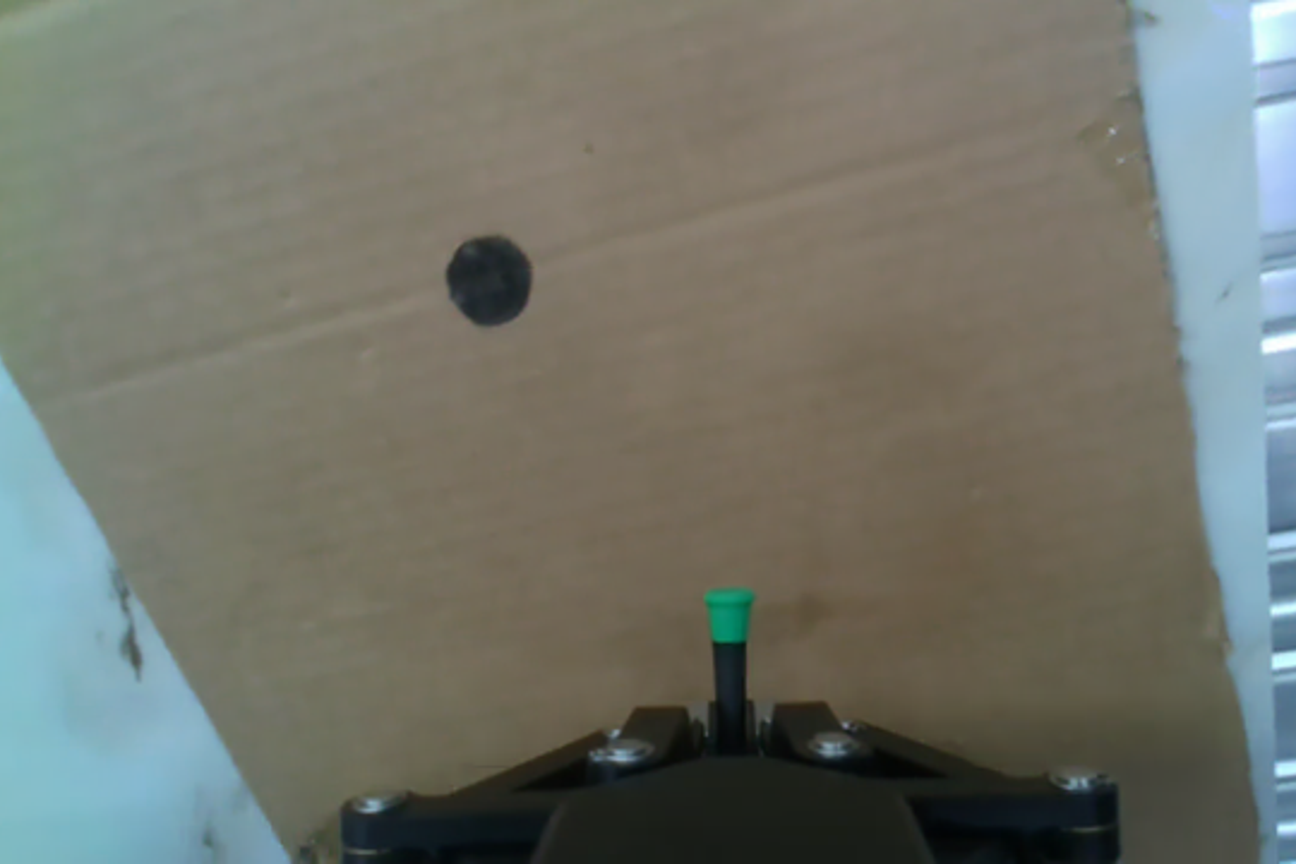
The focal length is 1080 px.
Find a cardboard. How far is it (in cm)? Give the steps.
Position in the image: (824, 397)
Edges: (49, 430), (1189, 430)
Apparent size = 1189 - 49 = 1140 px
Real size: about 29.9 cm
Distance from the camera = focal length * real size / apparent size = 1080 * 29.9 / 1140 = 28.3 cm
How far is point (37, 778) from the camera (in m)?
0.348
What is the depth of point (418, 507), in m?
0.292
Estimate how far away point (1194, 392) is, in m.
0.273
